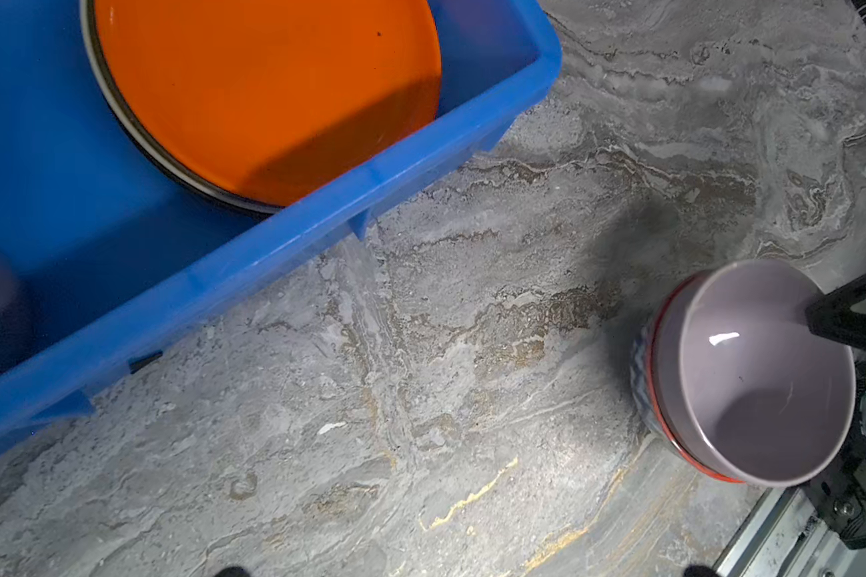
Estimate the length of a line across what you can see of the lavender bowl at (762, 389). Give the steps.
Real size ≈ 12.1 cm
Edges: (670, 297), (837, 452)
Apparent size = sqrt((837 - 670)^2 + (452 - 297)^2) = 228 px
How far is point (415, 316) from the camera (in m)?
0.270
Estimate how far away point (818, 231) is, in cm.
37.7
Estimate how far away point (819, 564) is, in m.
0.335
